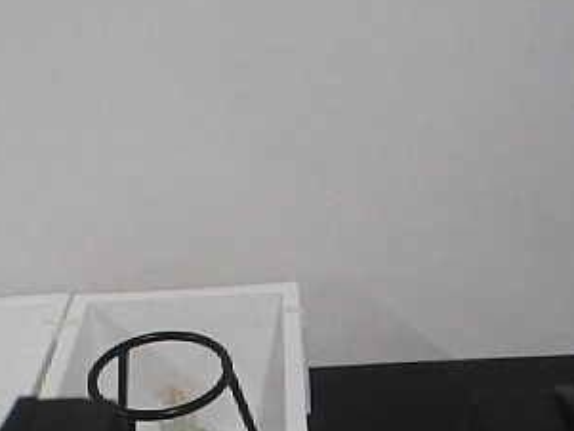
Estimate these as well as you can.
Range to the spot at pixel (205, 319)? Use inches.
25.7 in
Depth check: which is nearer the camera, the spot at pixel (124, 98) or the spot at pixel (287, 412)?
the spot at pixel (287, 412)
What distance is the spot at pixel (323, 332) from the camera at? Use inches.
29.2 in
